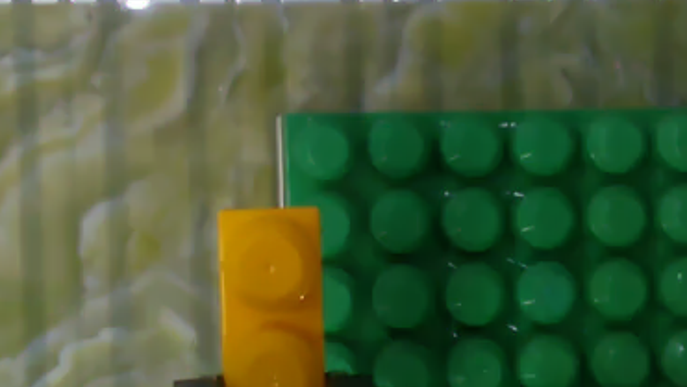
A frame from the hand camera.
Prompt: what is distance between the surface at [234, 123] and the surface at [223, 143]
Give it in mm.
Response: 11 mm

Prompt: How far from the camera would you say the surface at [574, 17] is, in mm?
Response: 431 mm

Prompt: How far from the camera would you say the surface at [2, 150] is, in mm?
Response: 388 mm

Prompt: What's the straight distance from the surface at [574, 17] over to the surface at [600, 145], in mm?
Response: 94 mm

Prompt: Give me the range from the camera to the surface at [234, 123]. Give it in mm.
Response: 405 mm

Prompt: depth of the surface at [32, 226]
Give it in mm.
Response: 392 mm

Prompt: Work out how far the surface at [32, 226] is from the surface at [2, 150]. Give it in mm.
Response: 39 mm

Prompt: Tell me how far into the scene the surface at [600, 145] sits, measured from the camera. Give it in mm.
Response: 368 mm

